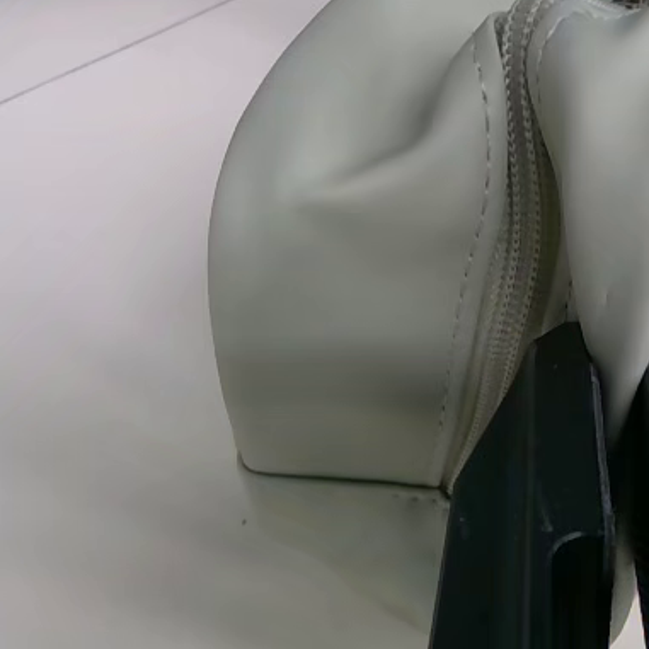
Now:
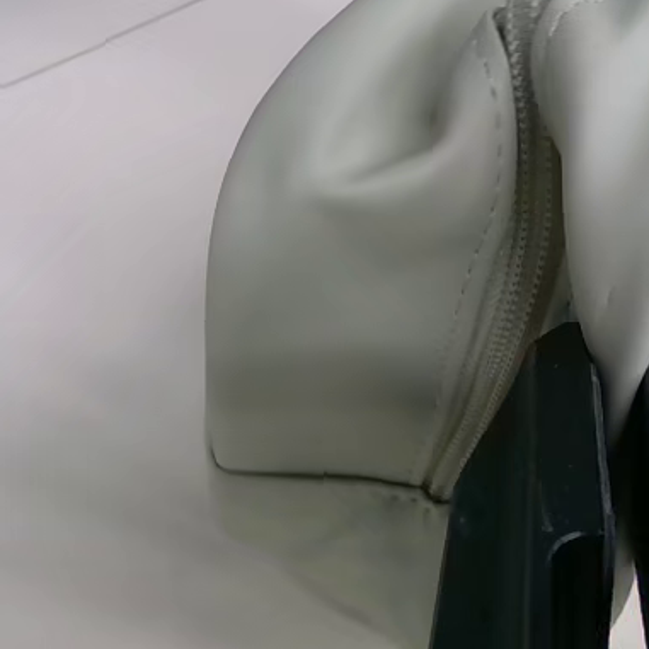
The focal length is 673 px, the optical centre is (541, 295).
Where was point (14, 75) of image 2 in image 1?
[84, 58]
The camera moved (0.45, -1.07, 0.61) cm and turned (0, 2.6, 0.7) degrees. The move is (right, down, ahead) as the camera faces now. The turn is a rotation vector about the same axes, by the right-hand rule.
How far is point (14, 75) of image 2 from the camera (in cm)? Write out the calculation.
Same point in image 1: (84, 58)
Lens distortion: too large to triangulate
Estimated depth ≈ 29.1 cm
